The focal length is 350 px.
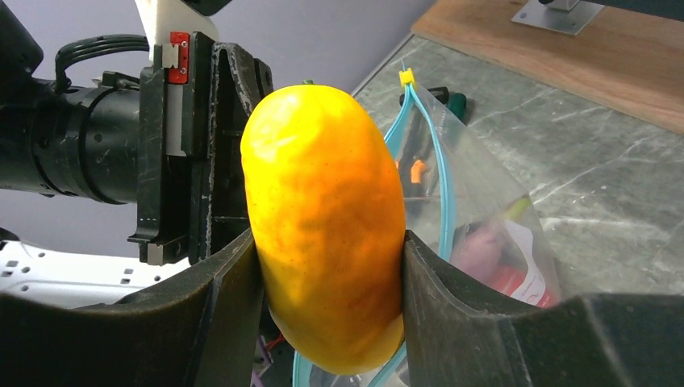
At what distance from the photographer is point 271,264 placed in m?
0.11

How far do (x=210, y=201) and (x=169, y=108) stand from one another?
0.136 feet

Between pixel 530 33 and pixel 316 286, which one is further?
pixel 530 33

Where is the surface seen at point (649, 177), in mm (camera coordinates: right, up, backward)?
(286, 13, -328)

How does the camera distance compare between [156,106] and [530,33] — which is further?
[530,33]

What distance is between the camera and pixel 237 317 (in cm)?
9.9

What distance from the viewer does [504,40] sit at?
49.1 centimetres

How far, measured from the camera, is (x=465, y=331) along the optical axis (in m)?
0.06

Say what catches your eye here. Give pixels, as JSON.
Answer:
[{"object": "bag", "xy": [414, 169]}]

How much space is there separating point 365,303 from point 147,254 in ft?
0.30

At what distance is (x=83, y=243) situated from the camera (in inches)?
23.75

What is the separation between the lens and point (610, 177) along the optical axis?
346 millimetres

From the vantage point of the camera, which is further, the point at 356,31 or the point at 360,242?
the point at 356,31

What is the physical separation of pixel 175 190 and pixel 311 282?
0.262 ft

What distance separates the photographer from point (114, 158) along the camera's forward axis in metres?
0.15

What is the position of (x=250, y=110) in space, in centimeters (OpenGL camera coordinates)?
(-4.2, 3.5, -15.0)

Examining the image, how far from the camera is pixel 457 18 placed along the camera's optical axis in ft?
1.86

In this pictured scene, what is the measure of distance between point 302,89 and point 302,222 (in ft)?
0.14
